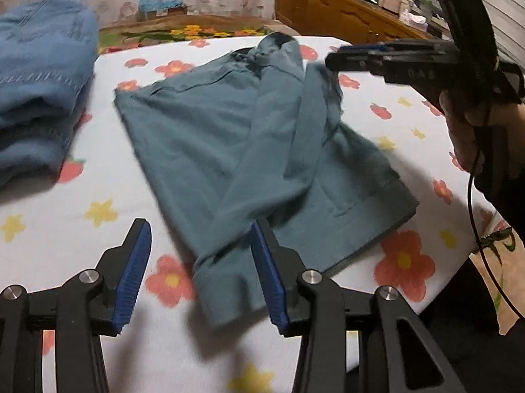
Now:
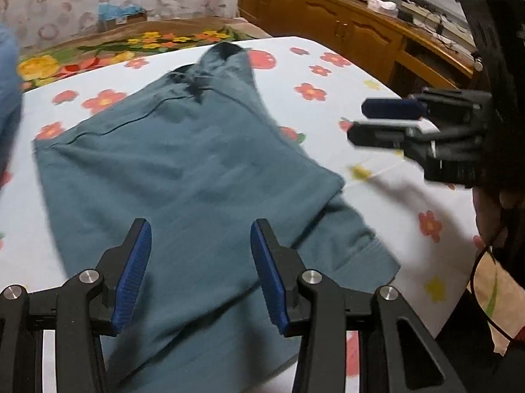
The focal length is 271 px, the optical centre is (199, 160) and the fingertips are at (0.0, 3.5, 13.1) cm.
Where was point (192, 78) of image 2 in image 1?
[252, 58]
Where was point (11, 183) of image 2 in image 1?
[91, 123]
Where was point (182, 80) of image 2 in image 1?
[242, 59]
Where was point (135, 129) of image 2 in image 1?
[207, 90]
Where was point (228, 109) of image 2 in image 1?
[286, 82]
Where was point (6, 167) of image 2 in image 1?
[86, 110]
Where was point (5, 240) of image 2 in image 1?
[86, 166]
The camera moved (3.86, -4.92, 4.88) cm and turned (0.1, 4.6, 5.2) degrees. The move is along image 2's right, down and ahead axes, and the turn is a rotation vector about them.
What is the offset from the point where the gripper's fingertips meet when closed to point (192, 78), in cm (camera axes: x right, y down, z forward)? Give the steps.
Match in image 1: (252, 58)
Lens distortion: too large to triangulate
Estimated depth: about 29.4 cm
Right of the camera: about -0.8 cm
Down from the camera: about -9.2 cm
From the fingertips = (right, down, depth) - fingertips = (-0.8, -9.2, 29.4) - (0.0, 3.5, 13.1) = (-0.8, -12.7, 16.3) cm
Between the fingers? no
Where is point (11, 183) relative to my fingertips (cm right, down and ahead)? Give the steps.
Match in image 1: (91, 123)
Lens distortion: too large to triangulate
Estimated depth: about 20.7 cm
Right of the camera: about -17.6 cm
Down from the camera: about 2.2 cm
From the fingertips = (right, down, depth) - fingertips = (-17.6, 2.2, 20.7) - (0.0, 3.5, 13.1) = (-17.6, -1.3, 7.6) cm
Between the fingers? no
